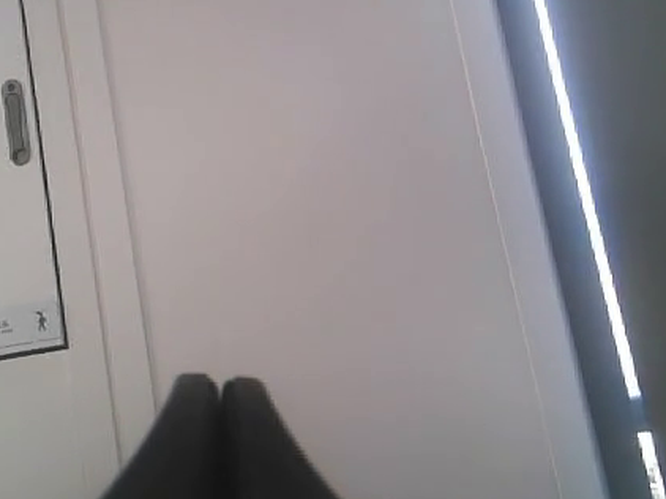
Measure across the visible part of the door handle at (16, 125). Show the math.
Actual span: about 13.2 cm
Edges: (10, 79), (22, 165)
Span in pixels = sqrt((22 - 10)^2 + (165 - 79)^2) = 87 px
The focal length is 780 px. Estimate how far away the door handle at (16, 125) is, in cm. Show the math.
Distance from the camera = focal length * actual span / span in pixels = 780 * 13.2 / 87 = 118.3 cm
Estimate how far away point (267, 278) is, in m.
1.124
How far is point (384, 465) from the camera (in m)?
1.101
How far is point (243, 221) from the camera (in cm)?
113.3
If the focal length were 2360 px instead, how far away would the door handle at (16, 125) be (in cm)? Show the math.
Distance from the camera = focal length * actual span / span in pixels = 2360 * 13.2 / 87 = 358.1 cm
